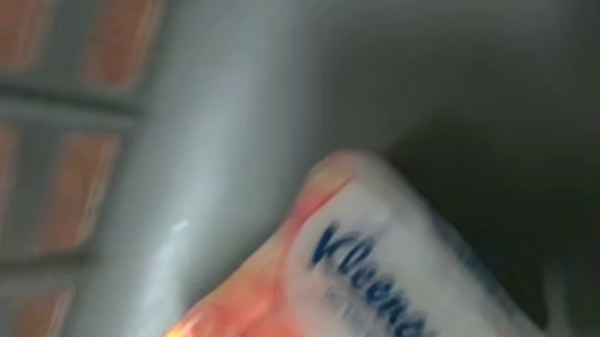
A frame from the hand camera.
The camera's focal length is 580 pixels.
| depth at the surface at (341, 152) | 121 millimeters |
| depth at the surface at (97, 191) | 129 millimeters |
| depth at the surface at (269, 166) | 128 millimeters |
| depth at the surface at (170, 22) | 126 millimeters |
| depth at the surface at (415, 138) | 114 millimeters |
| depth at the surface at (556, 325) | 102 millimeters |
